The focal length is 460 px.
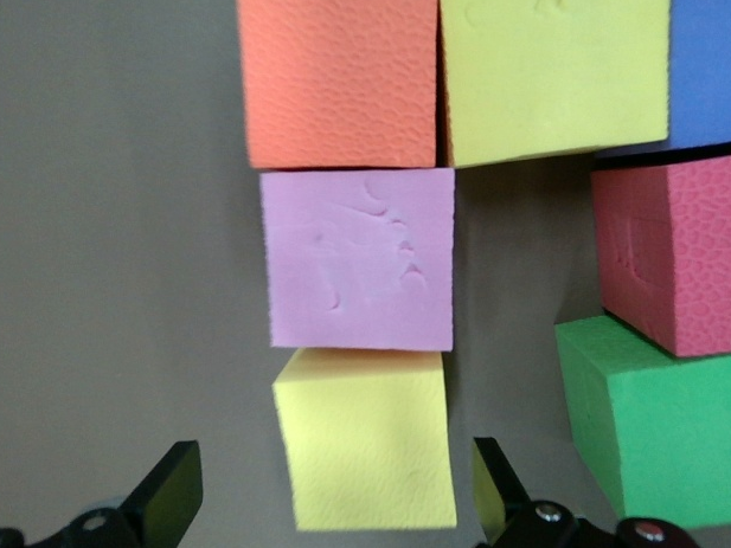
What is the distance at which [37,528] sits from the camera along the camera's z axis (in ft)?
0.86

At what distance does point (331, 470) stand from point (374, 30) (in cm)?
14.6

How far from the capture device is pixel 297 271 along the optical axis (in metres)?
0.15

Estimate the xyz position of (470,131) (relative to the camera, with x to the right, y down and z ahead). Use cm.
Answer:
(3.2, -4.3, 13.7)

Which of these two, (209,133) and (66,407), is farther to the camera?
(66,407)

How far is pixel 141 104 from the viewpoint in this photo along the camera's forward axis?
20.6cm

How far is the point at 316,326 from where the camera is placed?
0.15 m

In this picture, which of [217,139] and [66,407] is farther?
[66,407]

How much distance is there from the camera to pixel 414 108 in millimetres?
136

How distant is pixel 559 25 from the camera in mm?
129

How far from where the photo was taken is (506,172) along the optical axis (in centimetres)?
19.5

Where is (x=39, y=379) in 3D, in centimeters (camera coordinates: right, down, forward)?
(-17.4, 5.6, 24.2)

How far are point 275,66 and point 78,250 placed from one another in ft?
0.50

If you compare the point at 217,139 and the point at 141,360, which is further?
the point at 141,360

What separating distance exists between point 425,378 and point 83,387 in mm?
192

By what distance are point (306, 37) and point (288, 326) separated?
91 millimetres

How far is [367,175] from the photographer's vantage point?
0.14m

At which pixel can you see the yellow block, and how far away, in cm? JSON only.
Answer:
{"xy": [365, 437], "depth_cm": 16.0}
